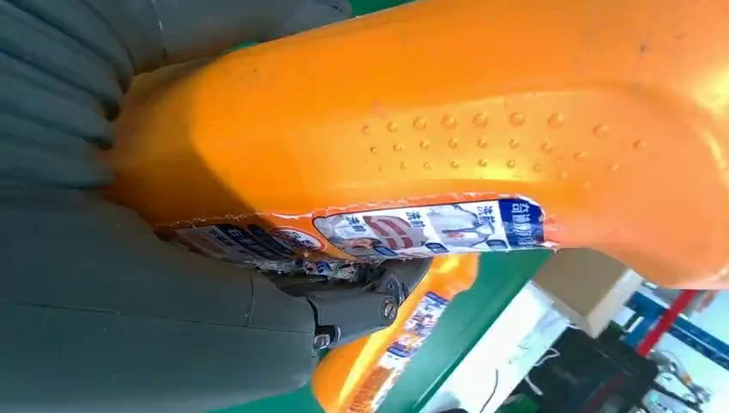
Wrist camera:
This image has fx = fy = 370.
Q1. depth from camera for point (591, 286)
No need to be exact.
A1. Approx. 65cm.

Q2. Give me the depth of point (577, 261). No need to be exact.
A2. Approx. 67cm.

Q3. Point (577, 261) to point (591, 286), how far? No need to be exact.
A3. Approx. 5cm.

